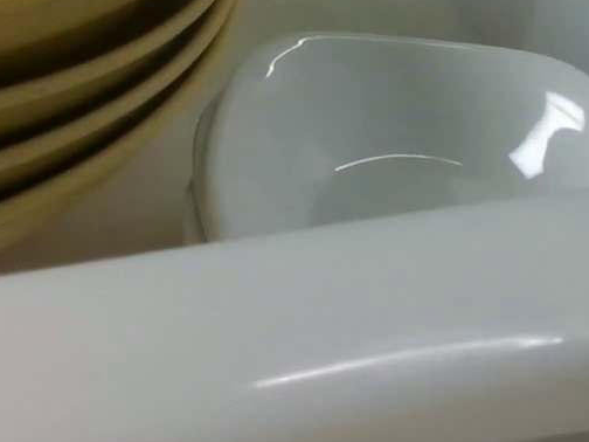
Input: What's the length of the vector from the surface at (223, 318) to the surface at (167, 84)? Round it.
Output: 5 in
Input: Measure how much further back the surface at (528, 116) is relative to the surface at (167, 84). Round it.
Output: 3 in
Input: In this image, which is closer: the surface at (510, 434) or the surface at (35, 131)?
Output: the surface at (510, 434)
Input: If I'm looking through this camera, how far away is the surface at (223, 318)? Round it.
Output: 6 in
Input: Is the distance from the camera to the surface at (0, 2) smaller than the distance from the camera to the surface at (534, 257)?
Output: no
Input: Checking: how far is the surface at (35, 131) from the surface at (510, 434)? Round it.
Output: 5 in
